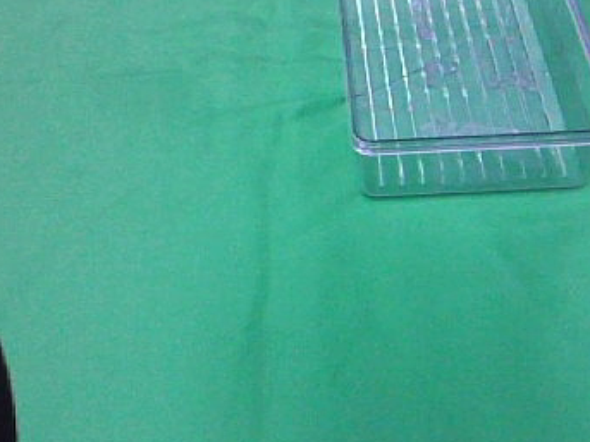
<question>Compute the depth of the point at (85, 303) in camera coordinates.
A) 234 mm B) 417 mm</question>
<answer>B)</answer>
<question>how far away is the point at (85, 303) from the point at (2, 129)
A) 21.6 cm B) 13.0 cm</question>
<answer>B)</answer>
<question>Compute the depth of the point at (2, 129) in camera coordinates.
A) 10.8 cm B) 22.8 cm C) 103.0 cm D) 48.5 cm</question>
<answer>D)</answer>
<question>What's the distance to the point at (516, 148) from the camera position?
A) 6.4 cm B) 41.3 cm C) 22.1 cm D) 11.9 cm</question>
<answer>B)</answer>
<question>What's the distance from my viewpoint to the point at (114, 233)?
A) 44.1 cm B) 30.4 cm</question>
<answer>A)</answer>
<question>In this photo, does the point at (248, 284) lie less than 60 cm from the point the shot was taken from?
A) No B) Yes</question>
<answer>B)</answer>
